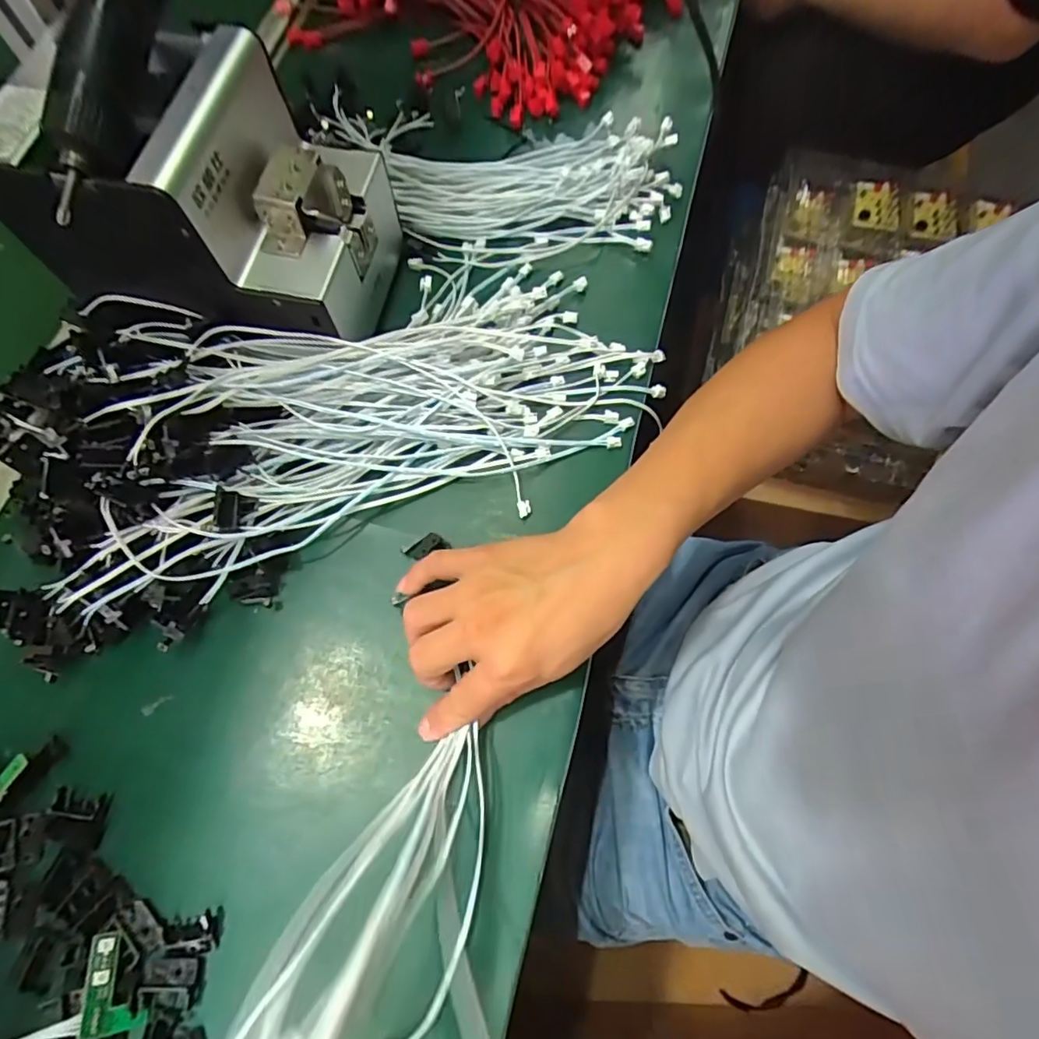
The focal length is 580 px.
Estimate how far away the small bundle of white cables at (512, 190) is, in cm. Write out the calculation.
Opposite edges: (319, 118), (675, 145)
Real span ~ 28.0 cm
Span in the image = sqrt((675 - 319)**2 + (145 - 118)**2) = 357 px
Distance from the camera = focal length * real span / span in the image = 580 * 28.0 / 357 = 45.5 cm
